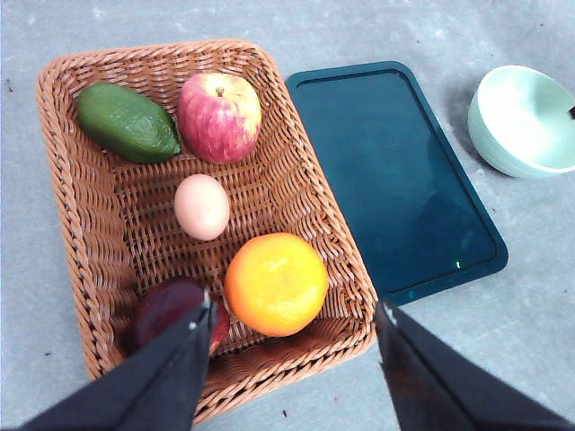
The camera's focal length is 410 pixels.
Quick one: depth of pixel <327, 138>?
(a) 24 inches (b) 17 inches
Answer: b
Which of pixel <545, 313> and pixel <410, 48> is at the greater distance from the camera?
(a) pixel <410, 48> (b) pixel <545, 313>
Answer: a
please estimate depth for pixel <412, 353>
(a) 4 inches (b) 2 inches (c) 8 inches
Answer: a
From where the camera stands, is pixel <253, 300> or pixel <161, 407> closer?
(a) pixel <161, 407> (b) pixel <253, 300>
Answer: a
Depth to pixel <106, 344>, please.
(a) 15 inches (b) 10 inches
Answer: b
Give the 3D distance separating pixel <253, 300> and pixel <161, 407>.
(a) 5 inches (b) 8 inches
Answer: b
